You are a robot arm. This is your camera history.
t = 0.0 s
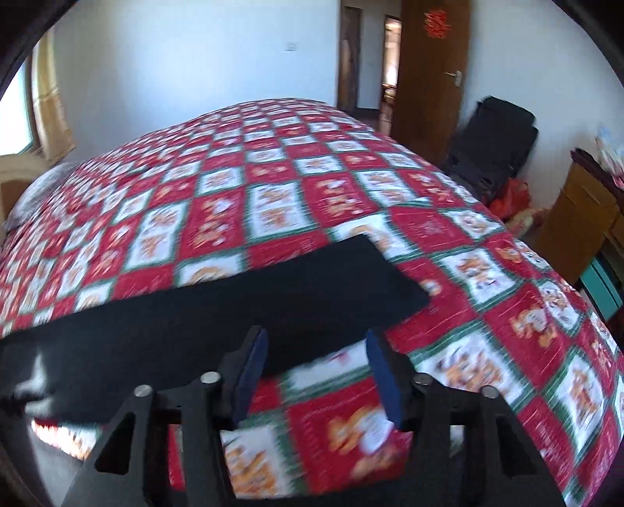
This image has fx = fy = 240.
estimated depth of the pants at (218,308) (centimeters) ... 22.3
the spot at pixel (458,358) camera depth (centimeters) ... 15.9
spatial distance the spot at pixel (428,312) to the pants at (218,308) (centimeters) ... 20.1
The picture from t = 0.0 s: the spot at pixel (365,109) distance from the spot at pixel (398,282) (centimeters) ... 431.4
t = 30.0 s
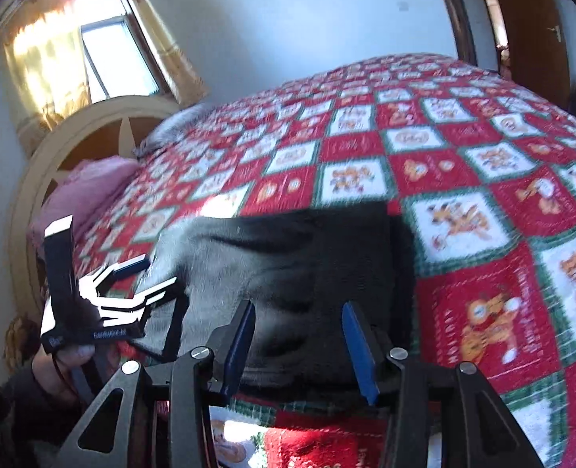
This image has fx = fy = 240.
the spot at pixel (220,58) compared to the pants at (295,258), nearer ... pants at (295,258)
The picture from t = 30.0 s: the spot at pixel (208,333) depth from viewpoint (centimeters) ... 17.6
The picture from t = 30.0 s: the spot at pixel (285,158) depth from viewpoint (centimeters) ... 38.7
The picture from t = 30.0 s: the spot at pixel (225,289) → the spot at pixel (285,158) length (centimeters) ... 25.8
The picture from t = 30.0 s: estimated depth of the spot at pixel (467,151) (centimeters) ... 23.7
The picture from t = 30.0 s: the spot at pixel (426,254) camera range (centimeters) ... 16.6
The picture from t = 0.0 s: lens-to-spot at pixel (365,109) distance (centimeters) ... 342.4
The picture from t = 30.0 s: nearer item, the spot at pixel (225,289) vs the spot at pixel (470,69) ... spot at pixel (225,289)
